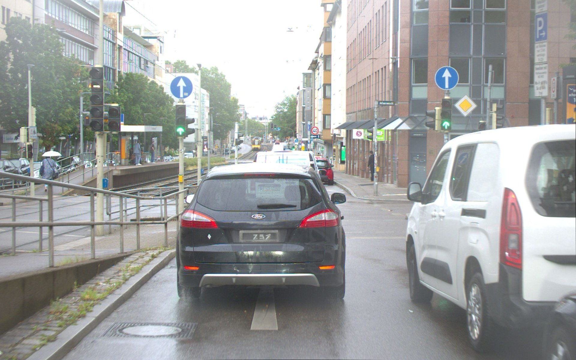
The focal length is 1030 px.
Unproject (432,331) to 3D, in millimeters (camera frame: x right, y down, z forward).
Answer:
(1305, 1383, 9194)

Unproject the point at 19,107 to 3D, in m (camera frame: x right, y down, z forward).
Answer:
(-18.28, -4.71, 70.61)

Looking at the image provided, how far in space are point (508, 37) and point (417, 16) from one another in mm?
4146

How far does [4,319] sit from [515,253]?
3.98 m

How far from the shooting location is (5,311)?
8.10m

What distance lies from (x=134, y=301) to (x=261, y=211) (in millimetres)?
1908

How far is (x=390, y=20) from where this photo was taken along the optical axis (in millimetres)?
55255

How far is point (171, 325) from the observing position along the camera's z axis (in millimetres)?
9428

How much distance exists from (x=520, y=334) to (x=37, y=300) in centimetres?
418

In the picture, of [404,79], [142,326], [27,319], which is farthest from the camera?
[404,79]

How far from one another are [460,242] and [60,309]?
12.0 ft

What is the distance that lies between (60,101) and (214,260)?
64869mm

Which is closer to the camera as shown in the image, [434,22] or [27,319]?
[27,319]

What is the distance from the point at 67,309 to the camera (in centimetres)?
938

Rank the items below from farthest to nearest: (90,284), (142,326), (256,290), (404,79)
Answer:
(404,79) → (90,284) → (256,290) → (142,326)

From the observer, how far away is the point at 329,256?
994 cm

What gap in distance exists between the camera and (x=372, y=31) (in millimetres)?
67698

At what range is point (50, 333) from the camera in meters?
8.21

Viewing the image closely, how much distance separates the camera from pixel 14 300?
8367mm

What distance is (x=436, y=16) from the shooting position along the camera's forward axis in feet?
165

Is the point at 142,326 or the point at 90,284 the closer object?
the point at 142,326

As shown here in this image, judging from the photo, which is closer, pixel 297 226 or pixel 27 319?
pixel 27 319

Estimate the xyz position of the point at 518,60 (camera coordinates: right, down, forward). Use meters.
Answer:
(10.24, -5.06, 45.23)
